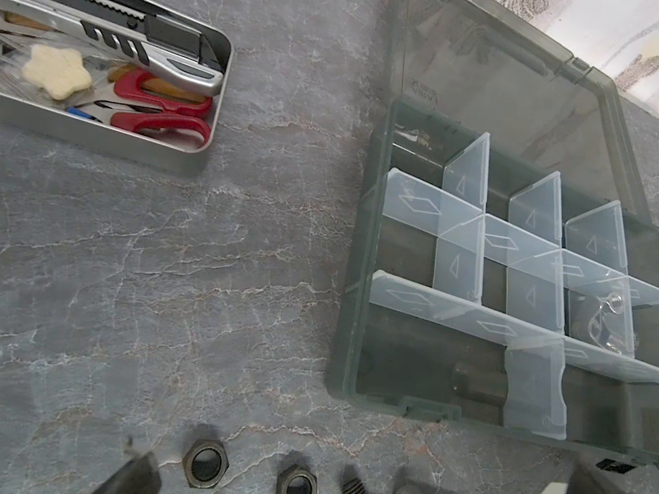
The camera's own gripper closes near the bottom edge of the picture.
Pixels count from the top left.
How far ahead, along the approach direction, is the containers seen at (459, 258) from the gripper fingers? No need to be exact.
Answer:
0.19 m
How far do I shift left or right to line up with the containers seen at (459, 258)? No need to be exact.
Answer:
right: 0.07 m
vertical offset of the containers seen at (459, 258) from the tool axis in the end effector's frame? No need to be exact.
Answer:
down: 0.05 m
